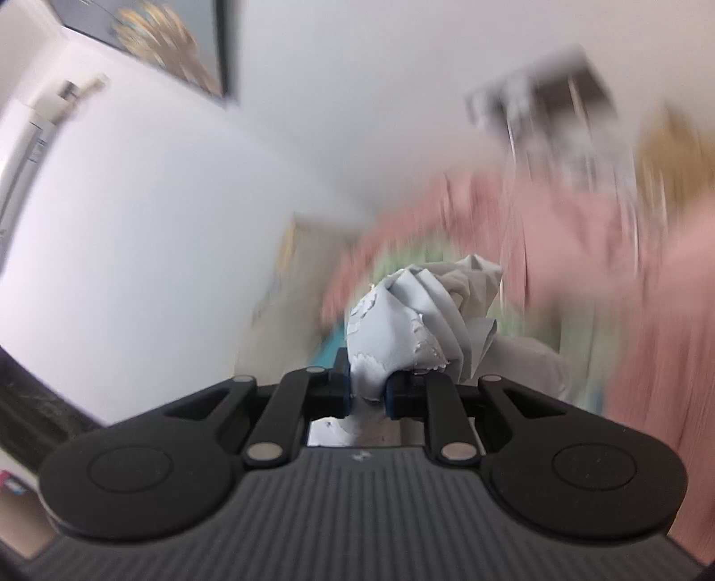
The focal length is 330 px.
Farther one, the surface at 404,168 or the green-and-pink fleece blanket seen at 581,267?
the surface at 404,168

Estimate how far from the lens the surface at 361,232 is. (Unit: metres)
1.462 metres

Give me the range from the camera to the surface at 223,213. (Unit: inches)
49.9 inches

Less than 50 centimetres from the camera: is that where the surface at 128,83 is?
no

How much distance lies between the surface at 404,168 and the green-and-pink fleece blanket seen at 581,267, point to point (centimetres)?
67.8 centimetres

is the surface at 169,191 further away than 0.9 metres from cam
yes

